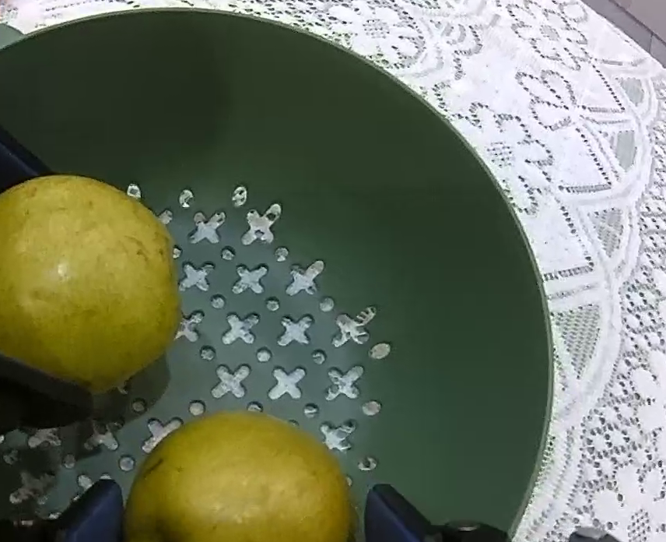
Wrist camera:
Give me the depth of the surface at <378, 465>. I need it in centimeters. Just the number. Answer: 19.1
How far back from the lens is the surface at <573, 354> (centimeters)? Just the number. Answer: 25.0
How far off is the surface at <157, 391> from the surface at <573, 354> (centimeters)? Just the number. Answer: 18.2
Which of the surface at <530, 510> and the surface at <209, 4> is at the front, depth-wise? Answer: surface at <530, 510>
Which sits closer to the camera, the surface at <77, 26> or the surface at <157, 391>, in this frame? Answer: surface at <77, 26>
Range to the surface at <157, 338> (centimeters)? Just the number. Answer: 14.8
